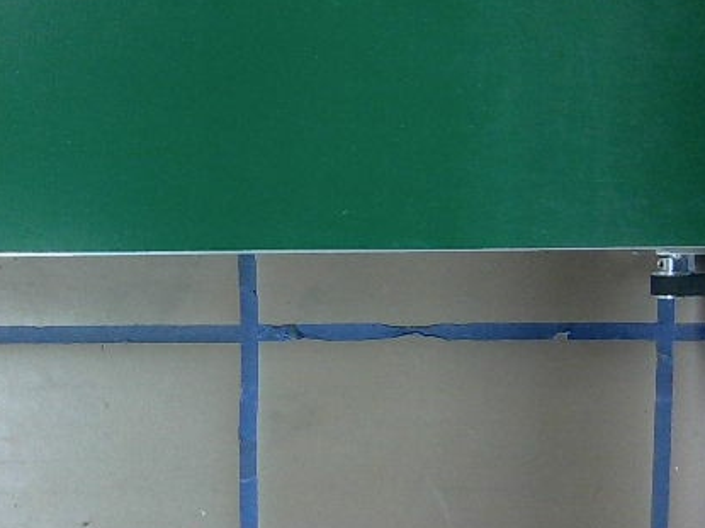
<question>Is the spot at pixel (355, 31) nearer to the point the photo was taken from than the spot at pixel (670, 477)?</question>
<answer>Yes</answer>
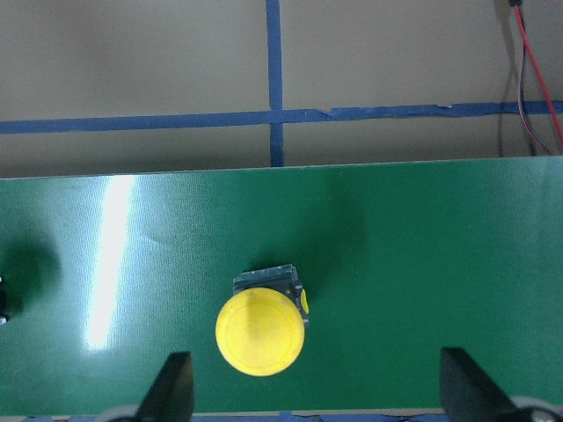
<question>Is the spot at pixel (147, 237) nearer to the point the photo was taken from than the spot at pixel (68, 155)?</question>
<answer>Yes</answer>
